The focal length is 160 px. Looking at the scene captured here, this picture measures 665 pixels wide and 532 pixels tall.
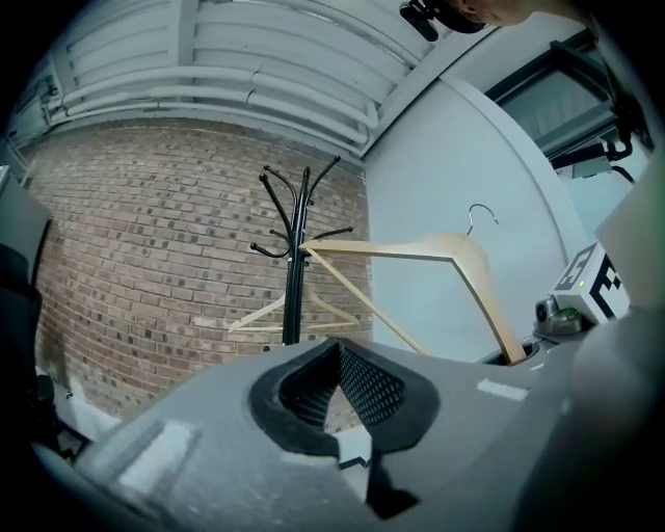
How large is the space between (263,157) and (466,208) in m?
1.24

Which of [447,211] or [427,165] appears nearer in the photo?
[447,211]

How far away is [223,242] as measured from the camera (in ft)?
2.32

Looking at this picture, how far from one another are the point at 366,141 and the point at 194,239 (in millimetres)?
1348

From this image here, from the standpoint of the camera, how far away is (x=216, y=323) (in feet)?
2.00

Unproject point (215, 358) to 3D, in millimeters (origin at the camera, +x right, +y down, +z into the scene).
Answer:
(-555, 449, 563)

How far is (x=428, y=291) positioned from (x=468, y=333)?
0.26 m

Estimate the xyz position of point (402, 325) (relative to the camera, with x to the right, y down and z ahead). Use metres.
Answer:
(0.369, 0.338, 0.775)

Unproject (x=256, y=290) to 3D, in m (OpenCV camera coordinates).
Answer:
(-0.391, 0.136, 0.733)

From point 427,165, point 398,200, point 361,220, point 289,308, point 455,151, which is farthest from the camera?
point 361,220

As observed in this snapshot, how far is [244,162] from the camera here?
0.84m

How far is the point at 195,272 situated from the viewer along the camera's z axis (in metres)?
0.61

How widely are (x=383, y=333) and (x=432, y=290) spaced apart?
1.335 ft

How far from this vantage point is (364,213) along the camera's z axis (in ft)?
3.93

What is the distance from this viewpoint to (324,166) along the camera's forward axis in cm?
114.3

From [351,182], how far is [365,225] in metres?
0.41

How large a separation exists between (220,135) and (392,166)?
1294 millimetres

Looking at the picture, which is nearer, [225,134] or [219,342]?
[219,342]

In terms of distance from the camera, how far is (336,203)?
43.22 inches

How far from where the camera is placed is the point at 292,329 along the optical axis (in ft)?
1.26

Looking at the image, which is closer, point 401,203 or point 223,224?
point 223,224

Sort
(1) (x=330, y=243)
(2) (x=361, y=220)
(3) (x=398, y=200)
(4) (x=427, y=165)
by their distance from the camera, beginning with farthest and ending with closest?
(2) (x=361, y=220) → (3) (x=398, y=200) → (4) (x=427, y=165) → (1) (x=330, y=243)

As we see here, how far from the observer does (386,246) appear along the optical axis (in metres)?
0.20
